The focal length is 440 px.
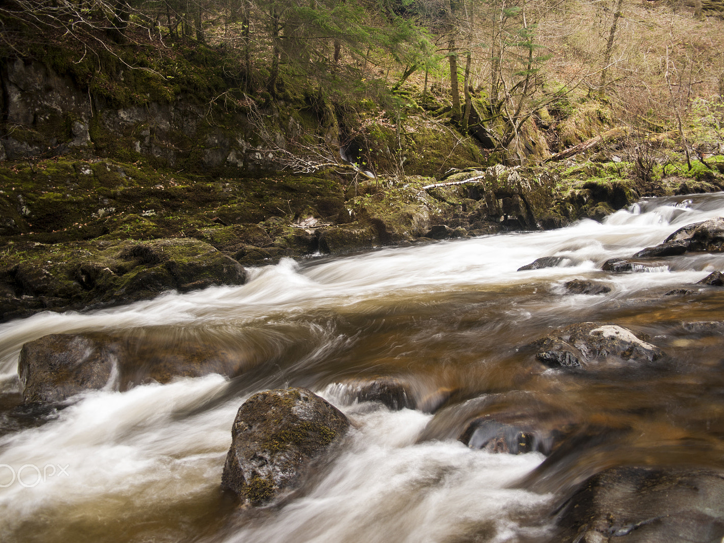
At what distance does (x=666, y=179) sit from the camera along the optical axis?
45.9ft

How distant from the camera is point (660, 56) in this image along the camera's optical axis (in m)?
18.1

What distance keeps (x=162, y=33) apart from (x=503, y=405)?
12.9 metres

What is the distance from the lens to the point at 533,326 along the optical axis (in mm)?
4854

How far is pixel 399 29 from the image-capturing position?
11568mm

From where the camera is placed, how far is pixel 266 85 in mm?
12389

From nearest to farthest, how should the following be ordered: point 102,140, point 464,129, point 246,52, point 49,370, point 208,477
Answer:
point 208,477, point 49,370, point 102,140, point 246,52, point 464,129

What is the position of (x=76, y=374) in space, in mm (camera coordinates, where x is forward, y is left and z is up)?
(4159, 2744, -986)

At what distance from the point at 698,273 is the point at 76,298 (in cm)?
932

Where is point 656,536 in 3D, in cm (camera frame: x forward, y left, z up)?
(172, -113, -102)

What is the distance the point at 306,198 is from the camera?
11296 mm

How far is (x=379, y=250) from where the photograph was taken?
10592mm

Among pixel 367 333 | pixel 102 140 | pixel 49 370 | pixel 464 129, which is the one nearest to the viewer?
pixel 49 370

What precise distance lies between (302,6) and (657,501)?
1148 centimetres

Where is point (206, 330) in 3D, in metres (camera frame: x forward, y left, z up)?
(5.45, 1.95, -0.74)

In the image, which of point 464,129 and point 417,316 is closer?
point 417,316

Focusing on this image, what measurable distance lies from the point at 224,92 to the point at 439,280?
798cm

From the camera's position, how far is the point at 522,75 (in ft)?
48.3

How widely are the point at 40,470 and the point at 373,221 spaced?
28.9 feet

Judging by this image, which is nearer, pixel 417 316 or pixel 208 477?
pixel 208 477

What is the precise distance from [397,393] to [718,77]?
59.6 feet

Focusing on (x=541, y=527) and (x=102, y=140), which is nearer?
(x=541, y=527)

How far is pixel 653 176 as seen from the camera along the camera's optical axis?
1408 cm
